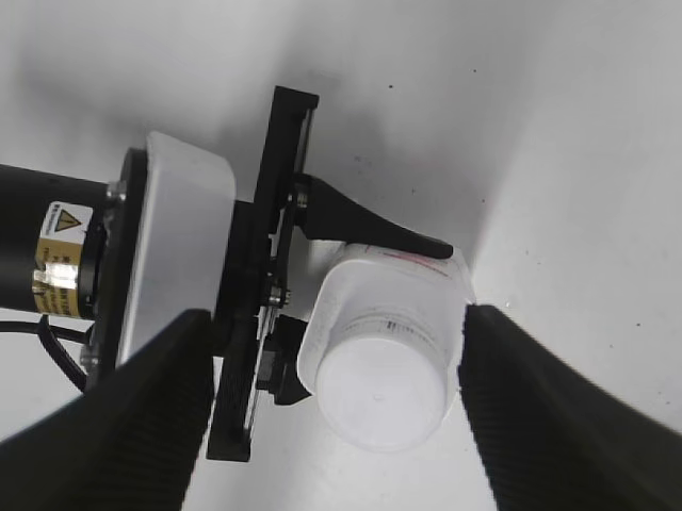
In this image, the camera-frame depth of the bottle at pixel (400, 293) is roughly 17.3 centimetres.
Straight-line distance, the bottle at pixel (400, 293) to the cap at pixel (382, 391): 3.4 centimetres.
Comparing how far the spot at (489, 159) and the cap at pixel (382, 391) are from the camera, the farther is the spot at (489, 159).
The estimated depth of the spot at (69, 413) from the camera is 7.8 centimetres.
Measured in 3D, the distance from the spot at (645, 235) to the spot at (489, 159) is 8.1 centimetres.
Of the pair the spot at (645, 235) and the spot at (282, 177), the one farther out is the spot at (645, 235).
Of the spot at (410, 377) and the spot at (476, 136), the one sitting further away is the spot at (476, 136).
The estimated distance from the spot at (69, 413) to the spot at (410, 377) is 9.5 centimetres.
